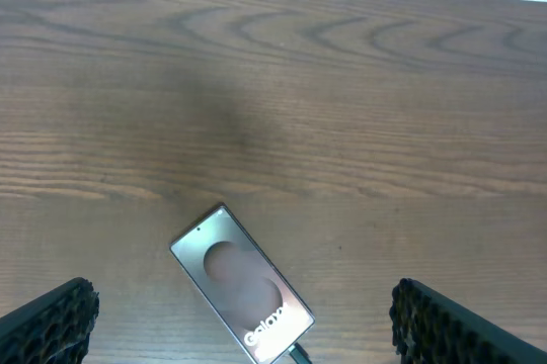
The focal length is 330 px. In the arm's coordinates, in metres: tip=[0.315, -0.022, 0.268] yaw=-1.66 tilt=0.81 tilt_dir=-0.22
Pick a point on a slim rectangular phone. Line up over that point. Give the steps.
Slim rectangular phone: at (258, 306)
Where the gripper would land: (210, 298)
Gap right in the picture ≈ 0.051 m
Gap up in the picture ≈ -0.007 m
Picture right, in the arm's axes = (cos(yaw), sin(yaw)) = (cos(-1.66), sin(-1.66)) = (-0.089, -0.996)
Picture up, in the arm's axes = (-sin(yaw), cos(yaw)) = (0.996, -0.089)
Move = gap right × picture right + gap up × picture up = 0.051 × (-0.089, -0.996) + (-0.007) × (0.996, -0.089) = (-0.012, -0.050) m
Target = tip + move = (0.315, -0.022) + (-0.012, -0.050) = (0.303, -0.072) m
Distance to move = √((-0.012)² + (-0.050)²) = 0.051 m
Lined up before the move (within 0.02 m)? 0.051 ≥ 0.02, so no
